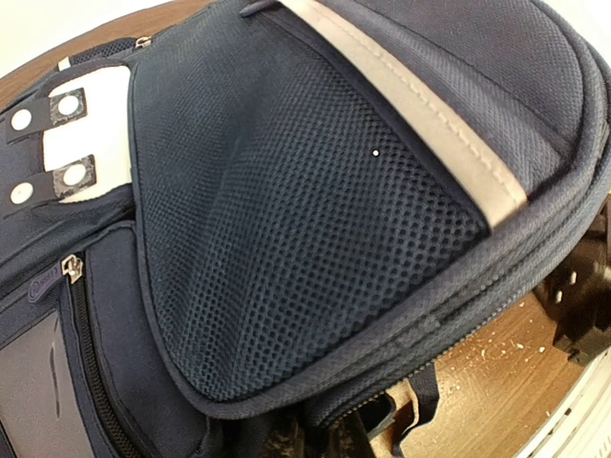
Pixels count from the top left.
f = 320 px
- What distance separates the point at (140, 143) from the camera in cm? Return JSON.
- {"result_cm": 14.0}
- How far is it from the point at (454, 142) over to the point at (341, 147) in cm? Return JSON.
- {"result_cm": 2.7}
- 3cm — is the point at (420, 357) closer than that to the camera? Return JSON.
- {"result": false}
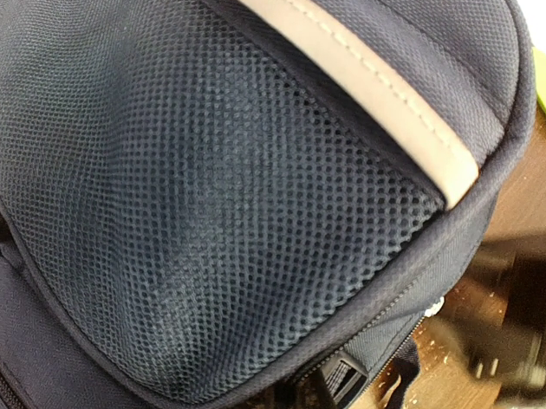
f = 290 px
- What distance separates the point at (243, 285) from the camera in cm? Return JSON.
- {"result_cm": 5.6}
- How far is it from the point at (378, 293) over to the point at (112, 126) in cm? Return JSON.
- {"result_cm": 6.9}
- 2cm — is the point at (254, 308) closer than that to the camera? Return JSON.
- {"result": false}
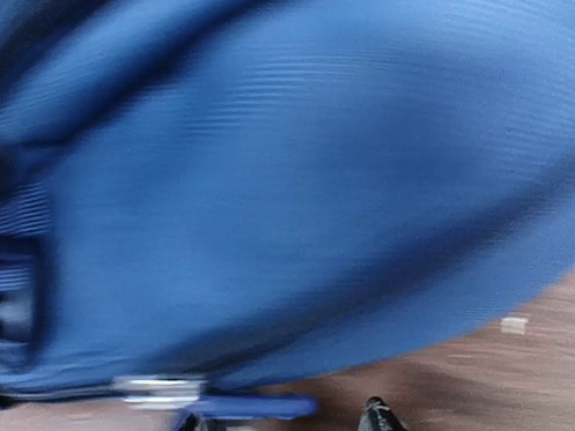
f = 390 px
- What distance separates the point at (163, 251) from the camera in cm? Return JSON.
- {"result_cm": 7.5}
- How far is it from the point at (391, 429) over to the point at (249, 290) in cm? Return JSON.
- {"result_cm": 4.4}
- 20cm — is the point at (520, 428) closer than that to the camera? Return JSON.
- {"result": true}
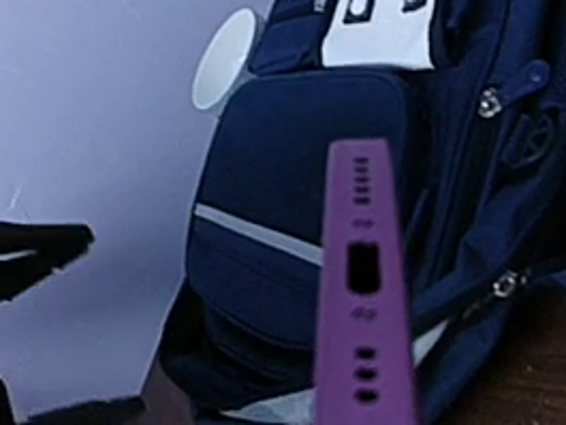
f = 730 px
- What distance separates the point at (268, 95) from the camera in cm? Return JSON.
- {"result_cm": 48.4}
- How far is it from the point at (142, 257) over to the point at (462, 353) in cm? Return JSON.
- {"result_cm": 58.0}
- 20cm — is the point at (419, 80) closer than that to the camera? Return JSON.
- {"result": false}
